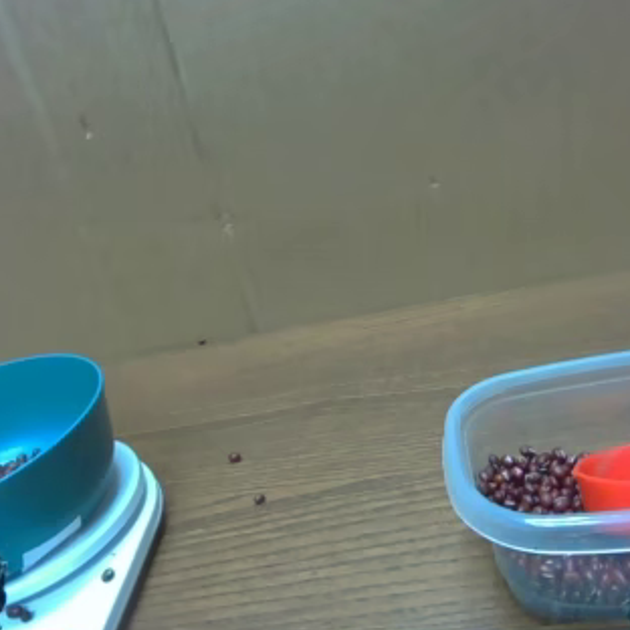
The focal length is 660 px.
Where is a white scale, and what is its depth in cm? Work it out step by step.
Position in the image: (73, 586)
Edges: (31, 565), (129, 604)
Size in pixels = √((129 − 31)² + (604 − 565)²) = 105 px
True size ≈ 5.6 cm
Depth = focal length × true size ÷ size in pixels = 660 × 5.6 ÷ 105 = 35.2 cm
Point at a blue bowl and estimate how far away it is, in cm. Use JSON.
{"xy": [29, 404], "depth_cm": 44.3}
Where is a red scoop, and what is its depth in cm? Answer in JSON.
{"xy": [628, 485], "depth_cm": 26.0}
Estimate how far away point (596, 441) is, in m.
0.339
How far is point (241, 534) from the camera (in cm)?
39.2
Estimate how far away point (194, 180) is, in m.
0.590
